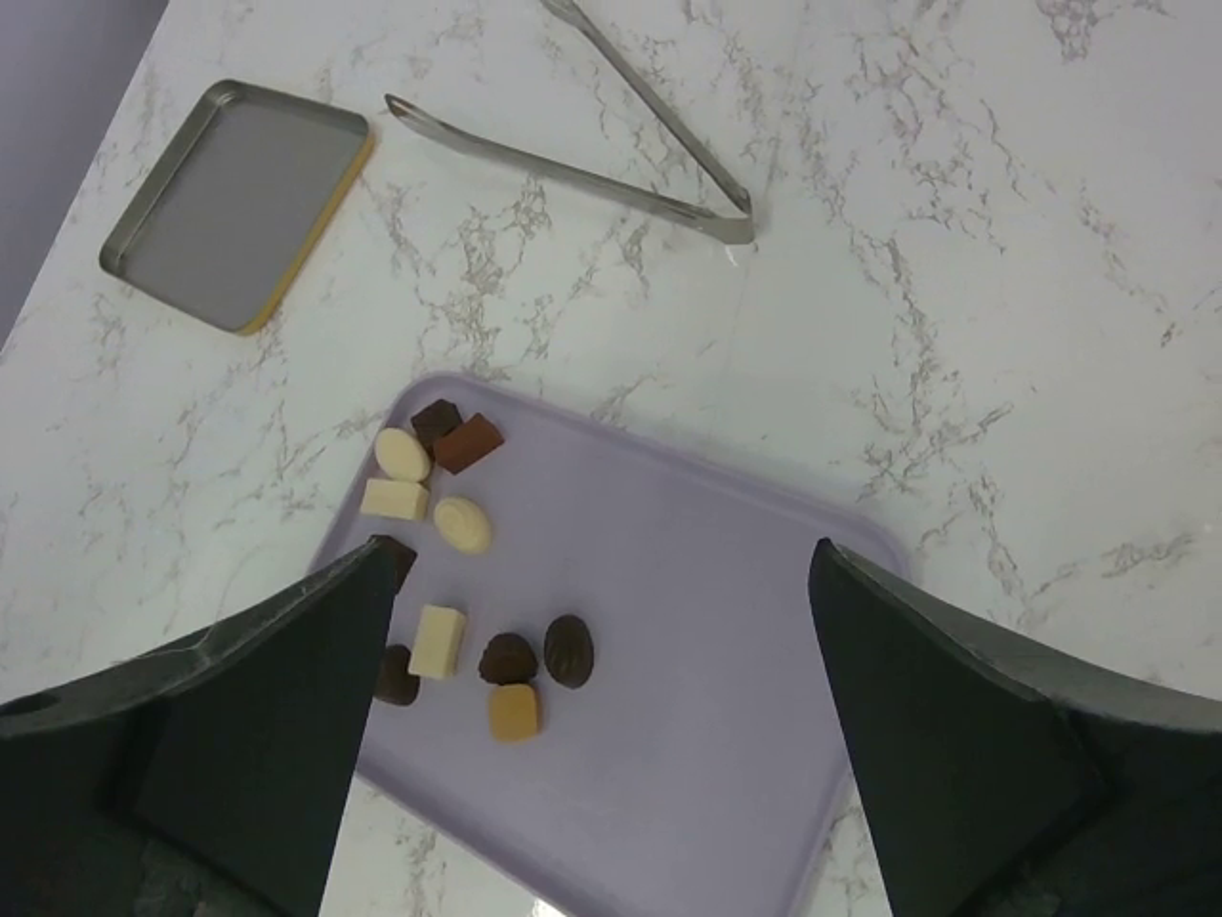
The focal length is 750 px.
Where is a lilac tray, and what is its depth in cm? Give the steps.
Location: (676, 791)
Edge pixels: (508, 874), (662, 447)
Apparent size = √((662 - 508)² + (874 - 447)²) = 454 px
Real size ≈ 22.3 cm
Depth = focal length × real size / apparent size = 750 × 22.3 / 454 = 36.8 cm
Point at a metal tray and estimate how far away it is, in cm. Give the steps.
Location: (218, 230)
Edge pixels: (171, 305), (298, 98)
Apparent size = √((298 - 171)² + (305 - 98)²) = 243 px
Real size ≈ 18.8 cm
Depth = focal length × real size / apparent size = 750 × 18.8 / 243 = 58.0 cm
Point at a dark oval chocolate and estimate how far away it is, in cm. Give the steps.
Location: (396, 688)
Edge pixels: (394, 704), (405, 646)
Apparent size = √((405 - 394)² + (704 - 646)²) = 59 px
Real size ≈ 3.0 cm
Depth = focal length × real size / apparent size = 750 × 3.0 / 59 = 38.1 cm
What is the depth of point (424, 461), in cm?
42.6
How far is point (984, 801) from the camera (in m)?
0.08
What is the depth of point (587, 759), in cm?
36.5
